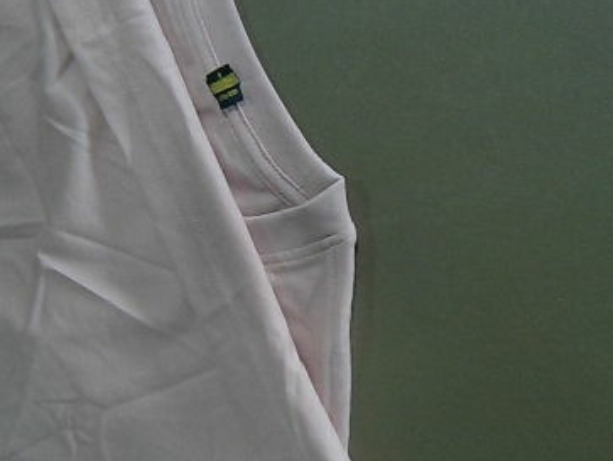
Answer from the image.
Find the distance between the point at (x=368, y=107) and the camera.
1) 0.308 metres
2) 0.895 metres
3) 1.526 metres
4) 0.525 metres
1)
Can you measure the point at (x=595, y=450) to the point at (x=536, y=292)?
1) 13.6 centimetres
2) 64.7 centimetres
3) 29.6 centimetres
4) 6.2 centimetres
4)
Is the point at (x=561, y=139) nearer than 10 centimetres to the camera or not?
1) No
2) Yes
1)
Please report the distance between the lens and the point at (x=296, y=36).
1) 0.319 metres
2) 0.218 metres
1)
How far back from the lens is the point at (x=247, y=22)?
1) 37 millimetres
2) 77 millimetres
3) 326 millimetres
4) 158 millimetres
3)
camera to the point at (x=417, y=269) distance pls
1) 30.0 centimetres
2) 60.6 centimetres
1)
